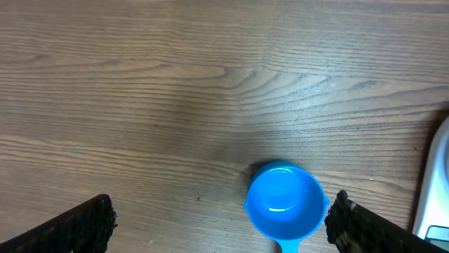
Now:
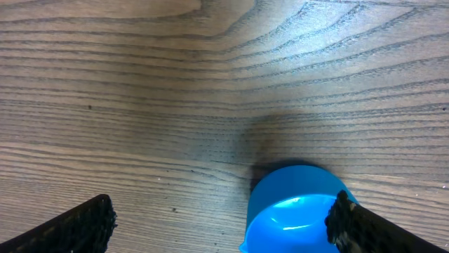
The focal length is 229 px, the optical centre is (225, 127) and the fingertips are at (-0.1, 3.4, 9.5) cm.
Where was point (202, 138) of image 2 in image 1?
[220, 145]
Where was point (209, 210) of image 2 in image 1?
[222, 199]
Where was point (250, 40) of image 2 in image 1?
[249, 90]
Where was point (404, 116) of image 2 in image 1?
[337, 132]
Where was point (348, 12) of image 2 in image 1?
[298, 77]
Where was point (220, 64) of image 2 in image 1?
[234, 101]
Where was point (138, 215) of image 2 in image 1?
[172, 203]
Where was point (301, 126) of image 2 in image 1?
[279, 138]
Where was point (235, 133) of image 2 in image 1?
[241, 142]
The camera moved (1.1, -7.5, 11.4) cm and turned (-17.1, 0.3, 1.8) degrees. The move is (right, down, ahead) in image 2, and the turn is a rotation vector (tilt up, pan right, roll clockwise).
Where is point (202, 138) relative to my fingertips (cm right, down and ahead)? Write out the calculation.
Match in image 1: (220, 145)
Lens distortion: small
Without the rotation = (220, 145) rotated by (17.1, -0.3, -1.8) degrees = (218, 76)
Parallax in y = 76 - 138 = -62 px
Pixels from centre = 76 - 127 = -51 px
Depth = (focal length · move down - pixels from centre · move ahead) / parallax = (229 · (-7.5) - (-51) · 11.4) / (-62) = (-1717.5 - (-581.4)) / (-62) = -1136.1 / (-62) = 18.3 cm
Right of the camera = (x - centre x) · depth / focal length = (202 - 225) · 18.3 / 229 = -1.8 cm
Down from the camera = (y - centre y) · depth / focal length = (138 - 127) · 18.3 / 229 = 0.9 cm
From the fingertips = (right, down, depth) - fingertips = (-1.8, 0.9, 18.3) - (-0.1, 3.4, 9.5) = (-1.7, -2.5, 8.8) cm
Would closing now pinch that exact spot? no
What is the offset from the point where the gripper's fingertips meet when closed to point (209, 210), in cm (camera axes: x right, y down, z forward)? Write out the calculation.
Match in image 1: (222, 199)
Lens distortion: small
Without the rotation = (222, 199) rotated by (17.1, -0.3, -1.8) degrees = (222, 128)
Parallax in y = 128 - 210 = -82 px
Pixels from centre = 128 - 127 = 1 px
Depth = (focal length · move down - pixels from centre · move ahead) / parallax = (229 · (-7.5) - 1 · 11.4) / (-82) = (-1717.5 - 11.4) / (-82) = -1728.9 / (-82) = 21.1 cm
Right of the camera = (x - centre x) · depth / focal length = (209 - 225) · 21.1 / 229 = -1.5 cm
Down from the camera = (y - centre y) · depth / focal length = (210 - 127) · 21.1 / 229 = 7.6 cm
From the fingertips = (right, down, depth) - fingertips = (-1.5, 7.6, 21.1) - (-0.1, 3.4, 9.5) = (-1.4, 4.2, 11.6) cm
Would closing now pinch that exact spot? no
